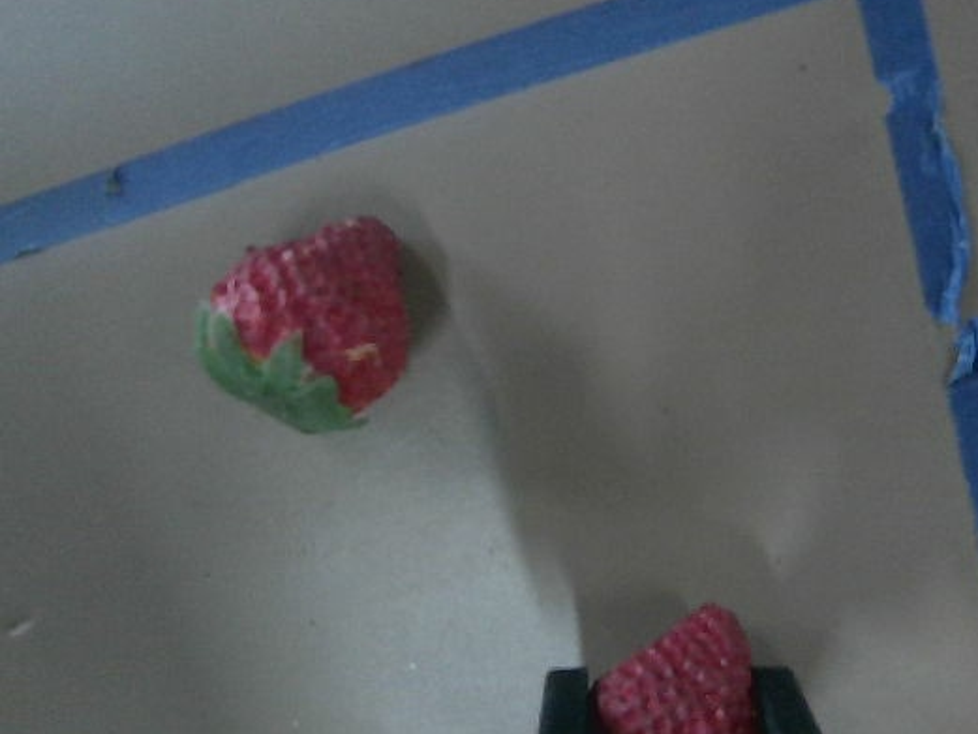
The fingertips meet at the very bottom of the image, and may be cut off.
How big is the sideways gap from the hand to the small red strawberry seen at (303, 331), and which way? Left: 57 mm
